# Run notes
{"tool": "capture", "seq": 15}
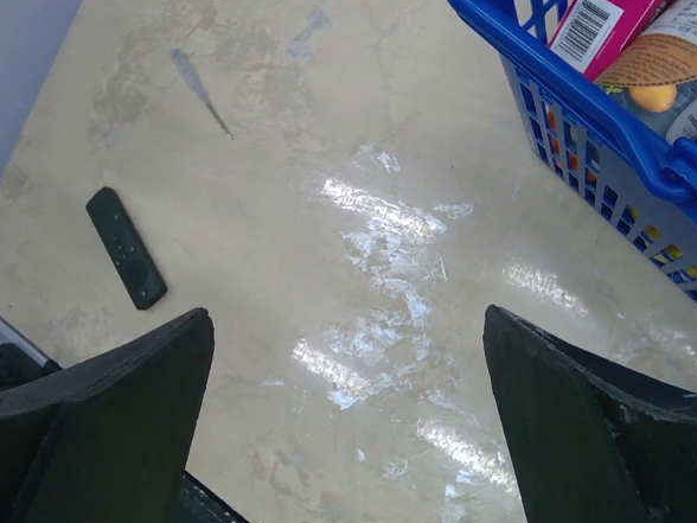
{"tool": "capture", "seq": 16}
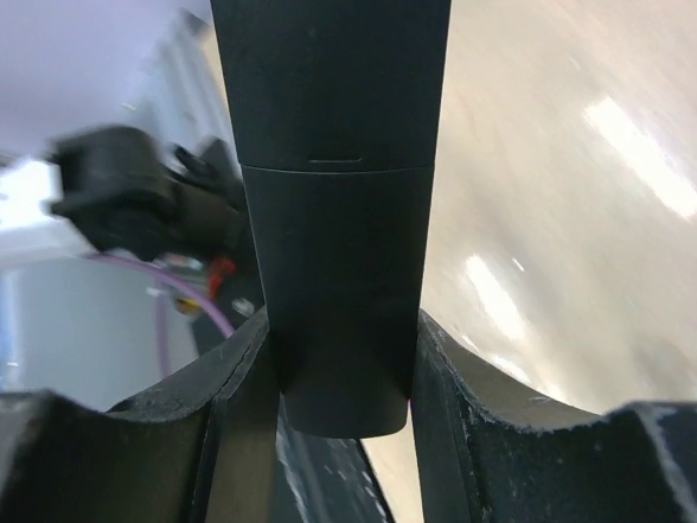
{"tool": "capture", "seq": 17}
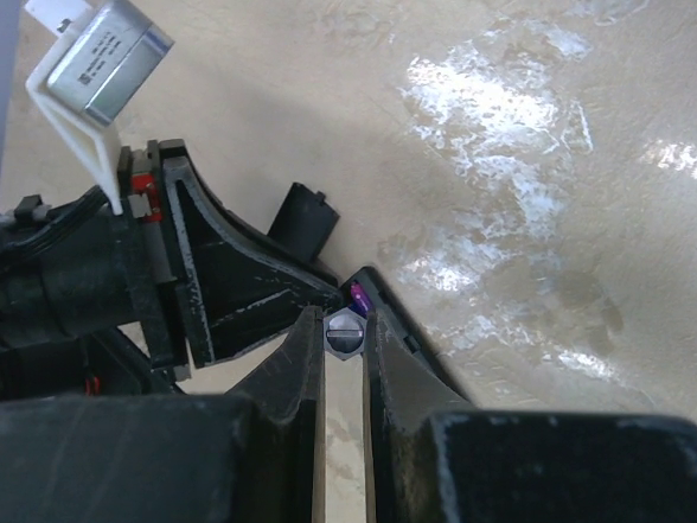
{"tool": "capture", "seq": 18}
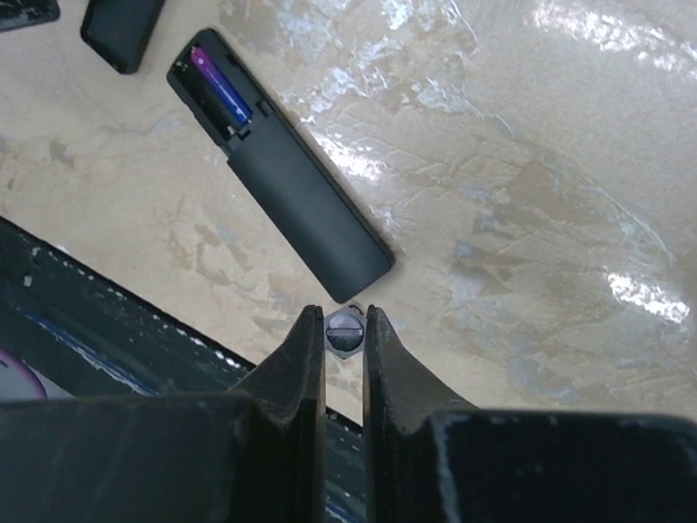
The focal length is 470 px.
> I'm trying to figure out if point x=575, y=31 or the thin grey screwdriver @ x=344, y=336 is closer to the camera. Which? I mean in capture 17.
thin grey screwdriver @ x=344, y=336
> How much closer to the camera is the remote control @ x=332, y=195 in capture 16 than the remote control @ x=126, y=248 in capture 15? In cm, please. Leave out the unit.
39.5
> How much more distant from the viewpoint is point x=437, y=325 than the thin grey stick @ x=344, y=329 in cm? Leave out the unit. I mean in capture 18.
10.6
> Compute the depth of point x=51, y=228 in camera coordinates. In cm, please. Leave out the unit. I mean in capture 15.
55.7
